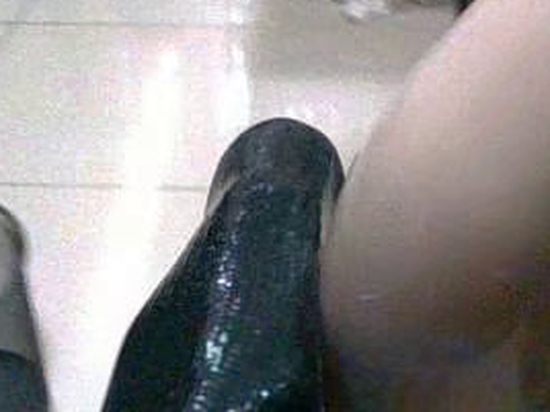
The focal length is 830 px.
**Would you say the surface at 3,394 or the surface at 468,326 is farther from the camera? Reply in plain English.**
Ranking the surface at 3,394 and the surface at 468,326 by depth, the farther comes out as the surface at 3,394.

**For this image, determine the depth of the surface at 388,124. Reply in plain English.**
Relative to the camera, the surface at 388,124 sits at a depth of 6.7 cm.

**How far away does the surface at 512,234 sit from the point where this was shot? Reply in plain English.**
As far as I can tell, the surface at 512,234 is 5.7 cm from the camera.

**I'd like to know the distance between the surface at 300,263 and the surface at 3,394. Reply in plain English.**
A straight line from the surface at 300,263 to the surface at 3,394 would be 88.8 cm long.

